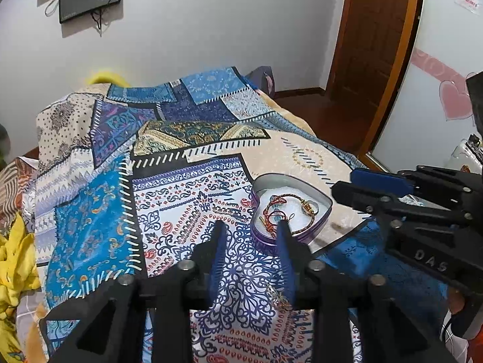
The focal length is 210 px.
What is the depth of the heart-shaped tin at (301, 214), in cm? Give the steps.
Physical size ≈ 8.6 cm
Edge pixels: (254, 213), (329, 216)
Size in the image = √((329 - 254)² + (216 - 213)²) = 75 px
Depth = focal length · physical size / size in the image = 210 · 8.6 / 75 = 24.1 cm
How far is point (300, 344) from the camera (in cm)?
13.6
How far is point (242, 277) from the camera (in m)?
0.191
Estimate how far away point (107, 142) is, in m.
0.354
